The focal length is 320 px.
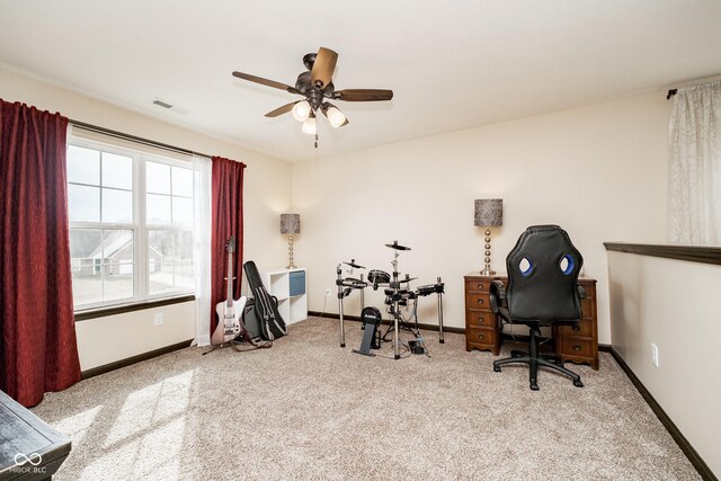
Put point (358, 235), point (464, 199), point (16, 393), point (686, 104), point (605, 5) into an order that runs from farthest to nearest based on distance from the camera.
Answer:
1. point (358, 235)
2. point (464, 199)
3. point (686, 104)
4. point (16, 393)
5. point (605, 5)

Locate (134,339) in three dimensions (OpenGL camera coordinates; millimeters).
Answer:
(-2154, -946, -3012)

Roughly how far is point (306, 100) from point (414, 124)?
1.81 meters

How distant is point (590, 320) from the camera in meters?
2.70

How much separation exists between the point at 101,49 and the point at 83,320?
6.98 feet

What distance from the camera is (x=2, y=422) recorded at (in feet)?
2.63

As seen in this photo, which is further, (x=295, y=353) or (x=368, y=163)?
(x=368, y=163)

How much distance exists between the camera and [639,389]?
2232mm

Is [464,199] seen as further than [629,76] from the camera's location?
Yes

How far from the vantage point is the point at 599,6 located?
179 centimetres

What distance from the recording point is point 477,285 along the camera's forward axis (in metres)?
3.11

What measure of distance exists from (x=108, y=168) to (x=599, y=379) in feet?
15.2

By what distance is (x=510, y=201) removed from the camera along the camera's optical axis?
3.52 m

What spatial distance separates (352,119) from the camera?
3412 mm

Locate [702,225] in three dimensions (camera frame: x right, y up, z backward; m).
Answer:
(2.76, 0.12, -2.55)

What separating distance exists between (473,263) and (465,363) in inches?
49.8

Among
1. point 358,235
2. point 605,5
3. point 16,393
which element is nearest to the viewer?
point 605,5

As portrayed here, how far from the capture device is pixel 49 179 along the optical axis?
96.0 inches

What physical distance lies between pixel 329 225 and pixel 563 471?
148 inches

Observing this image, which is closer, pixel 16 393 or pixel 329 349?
pixel 16 393

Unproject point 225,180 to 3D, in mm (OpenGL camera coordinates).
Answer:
(-1616, 717, -3791)

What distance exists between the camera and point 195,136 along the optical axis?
3.64 meters

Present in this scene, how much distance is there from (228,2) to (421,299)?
11.3 ft
